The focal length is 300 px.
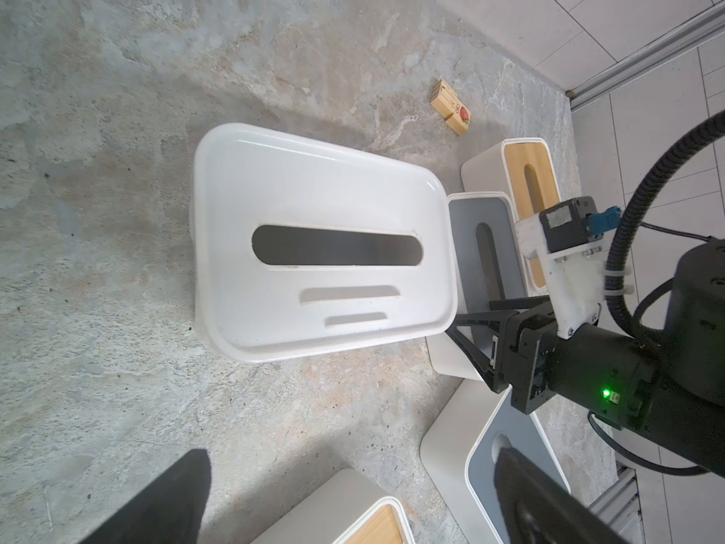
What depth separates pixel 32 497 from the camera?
0.523 feet

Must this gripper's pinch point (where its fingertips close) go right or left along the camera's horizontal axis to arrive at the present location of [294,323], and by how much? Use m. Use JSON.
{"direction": "left", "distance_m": 0.037}

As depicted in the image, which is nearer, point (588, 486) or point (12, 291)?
point (12, 291)

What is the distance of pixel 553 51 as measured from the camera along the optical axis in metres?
0.56

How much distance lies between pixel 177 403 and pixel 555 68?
0.78 meters

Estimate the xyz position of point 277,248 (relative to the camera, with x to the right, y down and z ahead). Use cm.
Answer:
(-4.9, -1.2, 17.5)

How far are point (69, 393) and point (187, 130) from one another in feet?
0.60

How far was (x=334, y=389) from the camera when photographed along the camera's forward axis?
10.69 inches

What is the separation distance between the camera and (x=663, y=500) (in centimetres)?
55.9

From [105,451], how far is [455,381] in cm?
32.5

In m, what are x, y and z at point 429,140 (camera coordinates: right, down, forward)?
(0.082, -0.152, 0.388)

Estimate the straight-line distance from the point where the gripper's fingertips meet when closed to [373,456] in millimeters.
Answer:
221

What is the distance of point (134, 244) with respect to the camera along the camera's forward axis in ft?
0.67

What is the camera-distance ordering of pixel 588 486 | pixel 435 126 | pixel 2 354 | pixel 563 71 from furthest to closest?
pixel 563 71 > pixel 588 486 > pixel 435 126 > pixel 2 354

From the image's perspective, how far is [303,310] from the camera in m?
0.18

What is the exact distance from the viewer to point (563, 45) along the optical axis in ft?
1.82

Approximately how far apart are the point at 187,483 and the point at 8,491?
0.18 meters

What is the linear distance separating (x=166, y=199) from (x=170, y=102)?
0.231ft

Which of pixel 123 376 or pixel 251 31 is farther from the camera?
pixel 251 31

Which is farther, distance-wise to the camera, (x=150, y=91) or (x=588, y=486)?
(x=588, y=486)

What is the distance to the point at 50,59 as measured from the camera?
0.637ft

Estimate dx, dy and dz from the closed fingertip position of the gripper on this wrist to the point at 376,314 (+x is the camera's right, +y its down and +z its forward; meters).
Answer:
(0.011, -0.027, 0.113)

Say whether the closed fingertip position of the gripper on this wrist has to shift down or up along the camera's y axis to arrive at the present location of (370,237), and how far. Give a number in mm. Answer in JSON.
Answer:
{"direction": "up", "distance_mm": 77}

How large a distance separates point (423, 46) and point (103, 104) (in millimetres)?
360

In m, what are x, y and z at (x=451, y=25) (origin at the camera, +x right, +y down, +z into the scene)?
(0.124, -0.324, 0.446)

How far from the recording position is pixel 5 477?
155 millimetres

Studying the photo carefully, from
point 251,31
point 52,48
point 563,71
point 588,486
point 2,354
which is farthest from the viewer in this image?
point 563,71
